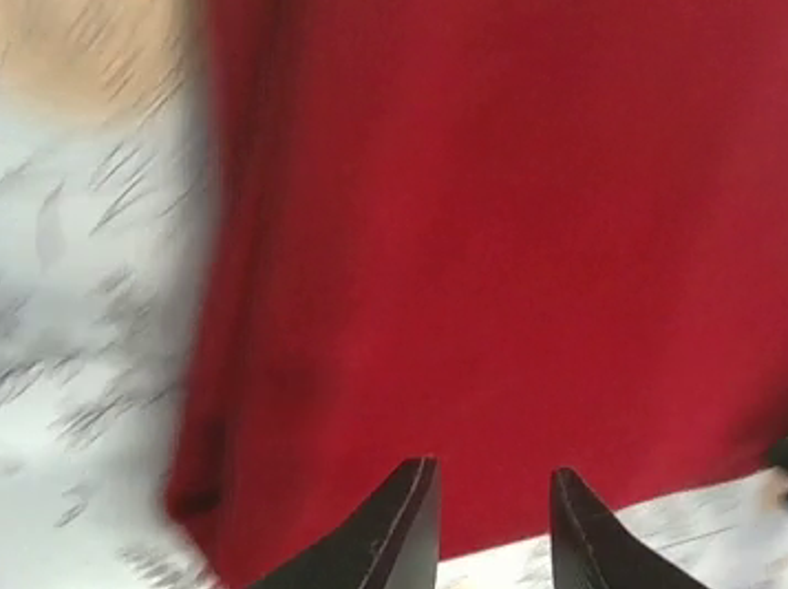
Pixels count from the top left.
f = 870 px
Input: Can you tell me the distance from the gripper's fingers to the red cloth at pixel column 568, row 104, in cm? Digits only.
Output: 9.4
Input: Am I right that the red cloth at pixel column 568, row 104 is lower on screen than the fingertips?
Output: no
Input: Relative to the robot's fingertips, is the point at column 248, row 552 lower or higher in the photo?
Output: lower
